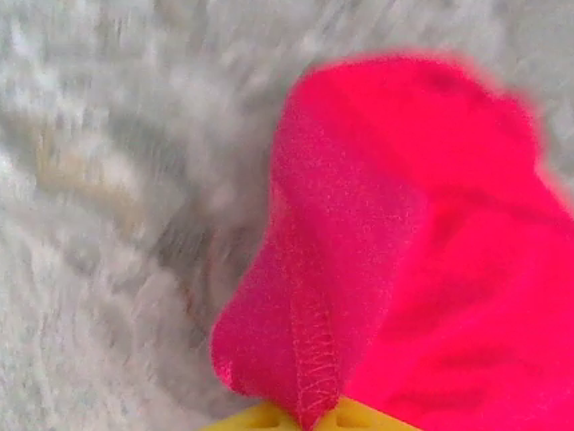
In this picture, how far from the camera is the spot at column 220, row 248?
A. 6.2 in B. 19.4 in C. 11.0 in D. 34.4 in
C
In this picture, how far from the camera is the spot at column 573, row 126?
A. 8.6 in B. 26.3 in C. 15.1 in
C
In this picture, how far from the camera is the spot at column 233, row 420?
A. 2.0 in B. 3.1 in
B
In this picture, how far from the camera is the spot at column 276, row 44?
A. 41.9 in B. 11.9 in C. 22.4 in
B
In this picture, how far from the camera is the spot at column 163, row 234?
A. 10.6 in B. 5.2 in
A
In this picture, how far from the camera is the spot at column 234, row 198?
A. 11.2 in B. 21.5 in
A
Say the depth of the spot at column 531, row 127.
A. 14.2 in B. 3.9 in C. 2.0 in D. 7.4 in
A
